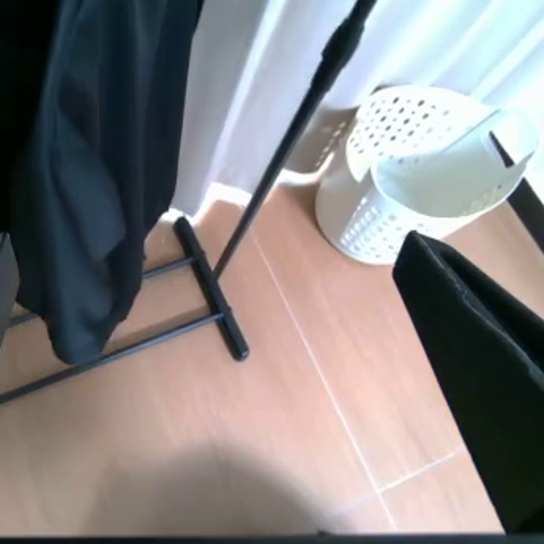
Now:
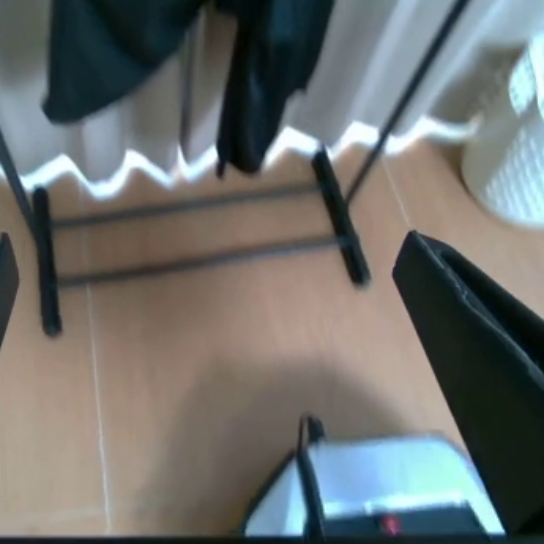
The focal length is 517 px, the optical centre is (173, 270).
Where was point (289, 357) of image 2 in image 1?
[182, 450]
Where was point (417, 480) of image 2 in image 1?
out of view
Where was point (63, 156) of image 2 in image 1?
out of view
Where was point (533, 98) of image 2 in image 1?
[369, 165]
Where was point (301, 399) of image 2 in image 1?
[199, 493]
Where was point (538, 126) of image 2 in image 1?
[375, 195]
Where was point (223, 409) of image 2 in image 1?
[125, 523]
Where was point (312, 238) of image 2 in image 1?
[187, 316]
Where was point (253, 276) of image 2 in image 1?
[134, 370]
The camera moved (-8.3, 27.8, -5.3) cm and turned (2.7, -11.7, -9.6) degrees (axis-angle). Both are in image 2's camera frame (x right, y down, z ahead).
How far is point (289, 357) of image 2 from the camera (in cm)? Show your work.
In image 1: (182, 450)
Lens distortion: small
Without the rotation = (182, 450) rotated by (-2.7, 11.7, 9.6) degrees = (256, 489)
Shift in y = 489 − 357 = 132 px
Pixels from centre = 489 − 270 = 219 px
Depth = (focal length × move down − pixels from centre × move ahead) ÷ shift = (517 × 27.8 − 219 × (-5.3)) ÷ 132 = (14372.6 − (-1160.7)) ÷ 132 = 15533.3 ÷ 132 = 117.7 cm
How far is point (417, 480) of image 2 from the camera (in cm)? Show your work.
In image 1: out of view, so can't triangulate
Estimated depth ≈ 83.7 cm
